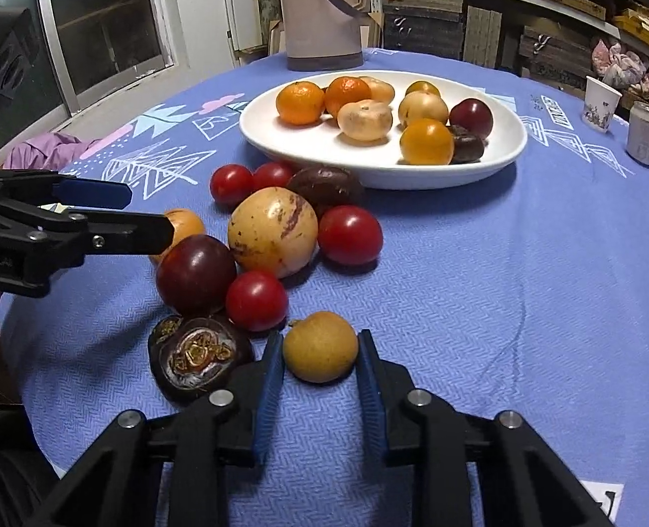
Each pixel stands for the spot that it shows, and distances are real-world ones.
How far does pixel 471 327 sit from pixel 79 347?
211mm

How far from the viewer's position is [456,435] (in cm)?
6.1

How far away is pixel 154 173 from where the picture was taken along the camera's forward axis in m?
0.26

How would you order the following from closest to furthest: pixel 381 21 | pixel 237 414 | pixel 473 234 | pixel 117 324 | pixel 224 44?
pixel 237 414 < pixel 117 324 < pixel 473 234 < pixel 381 21 < pixel 224 44

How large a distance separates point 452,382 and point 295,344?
0.220ft

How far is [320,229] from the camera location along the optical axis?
0.498 feet

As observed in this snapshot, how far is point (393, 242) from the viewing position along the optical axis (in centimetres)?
17.2

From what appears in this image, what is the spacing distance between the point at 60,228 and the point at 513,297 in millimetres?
205

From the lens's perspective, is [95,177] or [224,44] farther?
[224,44]

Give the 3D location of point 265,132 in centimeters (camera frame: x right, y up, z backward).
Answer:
(-5.4, 12.0, -25.9)

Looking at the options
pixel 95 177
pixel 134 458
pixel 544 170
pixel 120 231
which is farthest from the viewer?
pixel 95 177

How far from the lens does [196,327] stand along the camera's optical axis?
4.52 inches

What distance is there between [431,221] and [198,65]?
1568 mm

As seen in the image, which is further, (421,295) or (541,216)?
(541,216)

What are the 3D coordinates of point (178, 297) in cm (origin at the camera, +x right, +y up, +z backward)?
(-6.4, -1.5, -12.3)

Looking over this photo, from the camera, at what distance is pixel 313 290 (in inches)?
6.03

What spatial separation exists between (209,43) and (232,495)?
1.72m

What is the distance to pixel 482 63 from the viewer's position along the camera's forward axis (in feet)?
3.47

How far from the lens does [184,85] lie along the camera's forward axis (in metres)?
1.20

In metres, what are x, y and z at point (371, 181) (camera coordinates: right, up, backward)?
(0.027, 0.048, -0.173)

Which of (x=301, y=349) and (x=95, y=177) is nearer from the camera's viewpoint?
(x=301, y=349)

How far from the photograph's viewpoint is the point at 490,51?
39.07 inches

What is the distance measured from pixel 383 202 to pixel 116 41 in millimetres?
1560
